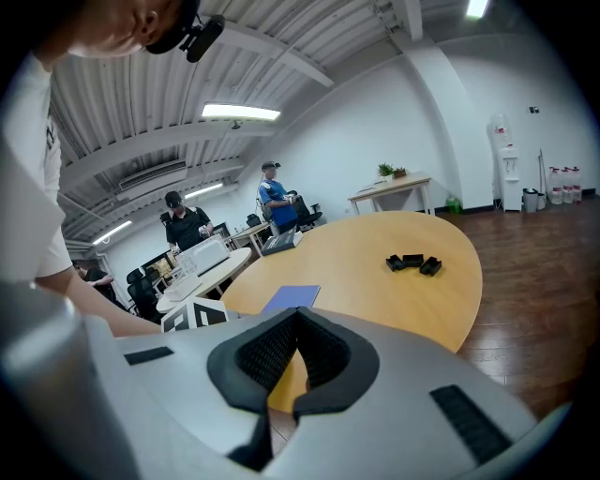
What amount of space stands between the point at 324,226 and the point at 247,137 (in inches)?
142.64

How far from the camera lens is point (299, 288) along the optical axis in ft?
1.398

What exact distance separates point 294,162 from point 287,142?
0.512 metres

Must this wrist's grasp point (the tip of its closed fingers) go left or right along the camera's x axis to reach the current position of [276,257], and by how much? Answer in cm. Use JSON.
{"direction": "left", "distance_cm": 12.0}

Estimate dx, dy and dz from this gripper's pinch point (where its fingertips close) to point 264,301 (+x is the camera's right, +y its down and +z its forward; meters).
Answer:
(-0.102, 0.156, 0.327)

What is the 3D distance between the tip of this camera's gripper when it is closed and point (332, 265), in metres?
0.394

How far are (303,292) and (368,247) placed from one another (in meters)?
0.284

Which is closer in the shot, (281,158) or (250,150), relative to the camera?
(281,158)

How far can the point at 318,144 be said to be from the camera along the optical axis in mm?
2590

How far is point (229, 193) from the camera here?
5374mm

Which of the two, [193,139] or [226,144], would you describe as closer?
[193,139]

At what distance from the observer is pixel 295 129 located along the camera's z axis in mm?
2679

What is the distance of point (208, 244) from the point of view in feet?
3.832

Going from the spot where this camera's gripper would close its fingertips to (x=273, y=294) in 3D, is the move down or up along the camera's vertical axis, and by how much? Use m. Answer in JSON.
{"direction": "down", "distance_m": 0.139}

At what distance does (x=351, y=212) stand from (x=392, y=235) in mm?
2585

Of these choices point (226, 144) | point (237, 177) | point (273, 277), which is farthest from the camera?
point (237, 177)

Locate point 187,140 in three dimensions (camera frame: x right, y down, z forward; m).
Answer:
(-1.811, -1.591, 1.673)

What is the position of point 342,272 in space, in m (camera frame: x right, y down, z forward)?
(0.137, 0.107, 0.416)

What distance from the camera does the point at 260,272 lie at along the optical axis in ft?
2.265

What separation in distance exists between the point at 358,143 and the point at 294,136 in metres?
1.446

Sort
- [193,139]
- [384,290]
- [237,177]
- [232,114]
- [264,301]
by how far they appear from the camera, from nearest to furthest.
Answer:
1. [384,290]
2. [264,301]
3. [232,114]
4. [193,139]
5. [237,177]

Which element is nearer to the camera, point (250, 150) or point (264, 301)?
point (264, 301)

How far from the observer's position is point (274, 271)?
0.631 metres

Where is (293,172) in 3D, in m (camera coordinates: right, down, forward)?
(-0.104, -1.609, 3.282)

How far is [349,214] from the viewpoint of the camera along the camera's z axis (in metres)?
2.931

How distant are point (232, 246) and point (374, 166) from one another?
17.680 feet

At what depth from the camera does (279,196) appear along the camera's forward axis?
6.509ft
